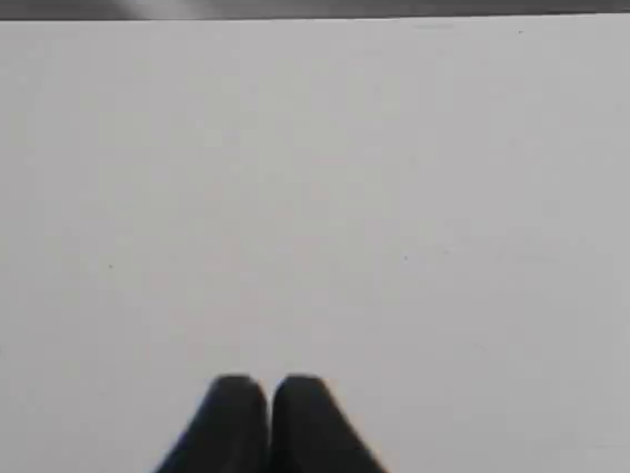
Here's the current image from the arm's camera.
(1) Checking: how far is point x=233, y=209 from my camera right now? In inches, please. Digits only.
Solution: 19.1
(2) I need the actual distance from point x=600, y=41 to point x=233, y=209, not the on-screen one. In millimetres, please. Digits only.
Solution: 333
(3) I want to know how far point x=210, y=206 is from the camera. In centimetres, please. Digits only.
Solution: 48.5
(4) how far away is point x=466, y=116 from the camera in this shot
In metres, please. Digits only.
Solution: 0.586
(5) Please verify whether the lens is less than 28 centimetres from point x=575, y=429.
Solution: no
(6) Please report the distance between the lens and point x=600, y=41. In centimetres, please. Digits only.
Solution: 69.1
